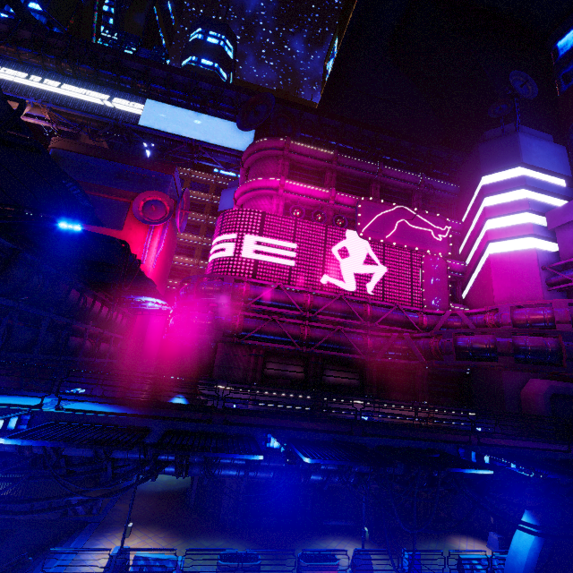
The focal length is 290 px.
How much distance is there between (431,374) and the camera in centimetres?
2648

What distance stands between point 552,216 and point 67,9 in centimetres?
10186

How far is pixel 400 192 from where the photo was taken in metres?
31.3

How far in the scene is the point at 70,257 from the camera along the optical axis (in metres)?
14.3

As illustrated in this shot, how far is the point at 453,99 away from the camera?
42.4 m

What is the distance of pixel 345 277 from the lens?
2489 cm

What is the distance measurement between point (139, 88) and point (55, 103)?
29.1 feet

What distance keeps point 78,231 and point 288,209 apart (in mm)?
19352

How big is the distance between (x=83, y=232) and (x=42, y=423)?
6785 mm

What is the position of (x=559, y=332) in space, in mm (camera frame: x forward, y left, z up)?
(15547, -14794, -2502)

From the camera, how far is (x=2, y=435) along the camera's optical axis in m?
9.29

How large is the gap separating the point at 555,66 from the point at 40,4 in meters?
96.6

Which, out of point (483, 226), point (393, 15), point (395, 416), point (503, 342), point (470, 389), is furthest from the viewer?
point (393, 15)

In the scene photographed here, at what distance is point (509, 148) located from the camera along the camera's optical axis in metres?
28.5

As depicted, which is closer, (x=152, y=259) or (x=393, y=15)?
(x=152, y=259)

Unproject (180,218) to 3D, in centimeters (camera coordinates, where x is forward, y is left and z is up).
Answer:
(3434, 1272, 810)

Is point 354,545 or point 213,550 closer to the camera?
point 213,550

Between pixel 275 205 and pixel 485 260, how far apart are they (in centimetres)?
2049

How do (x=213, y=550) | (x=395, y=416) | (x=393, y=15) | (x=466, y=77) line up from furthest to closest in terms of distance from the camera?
(x=393, y=15), (x=466, y=77), (x=395, y=416), (x=213, y=550)

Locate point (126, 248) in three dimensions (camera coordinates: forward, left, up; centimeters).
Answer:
(1208, 674, 160)

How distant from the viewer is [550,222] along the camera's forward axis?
25.0 meters

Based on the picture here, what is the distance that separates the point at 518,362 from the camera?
17078 millimetres

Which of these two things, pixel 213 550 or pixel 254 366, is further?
pixel 254 366
